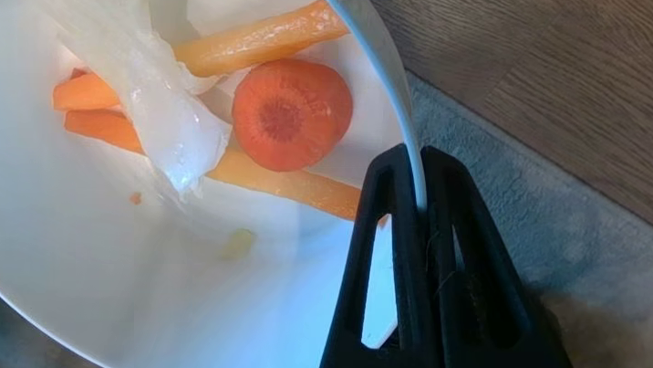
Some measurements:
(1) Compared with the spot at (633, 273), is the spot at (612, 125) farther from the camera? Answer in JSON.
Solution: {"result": false}
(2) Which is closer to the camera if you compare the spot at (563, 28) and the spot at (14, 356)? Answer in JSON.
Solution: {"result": "spot at (563, 28)"}
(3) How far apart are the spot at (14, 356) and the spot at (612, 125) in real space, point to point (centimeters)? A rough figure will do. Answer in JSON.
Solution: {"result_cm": 115}
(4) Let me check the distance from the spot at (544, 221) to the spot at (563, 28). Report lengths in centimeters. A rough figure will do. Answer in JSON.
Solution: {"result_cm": 24}
